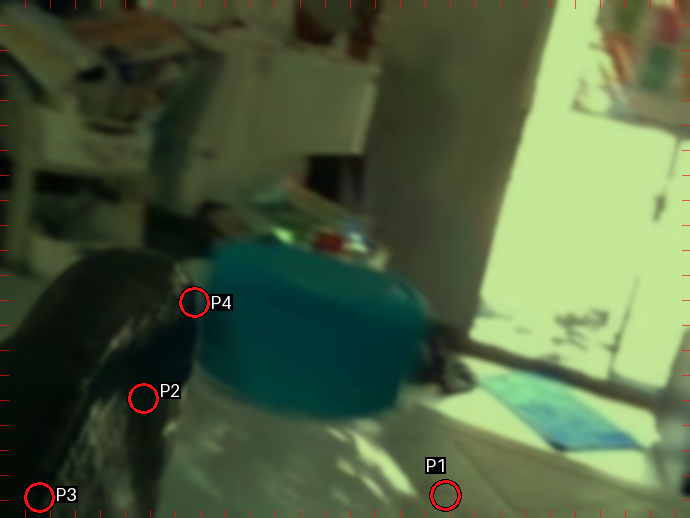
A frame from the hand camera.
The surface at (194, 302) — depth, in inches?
3.9in
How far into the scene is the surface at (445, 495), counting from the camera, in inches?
20.2in
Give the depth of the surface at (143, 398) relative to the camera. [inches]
3.3in
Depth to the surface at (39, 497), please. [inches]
2.4in
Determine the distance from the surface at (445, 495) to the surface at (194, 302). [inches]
17.4in
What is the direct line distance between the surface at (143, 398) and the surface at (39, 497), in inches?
0.8in
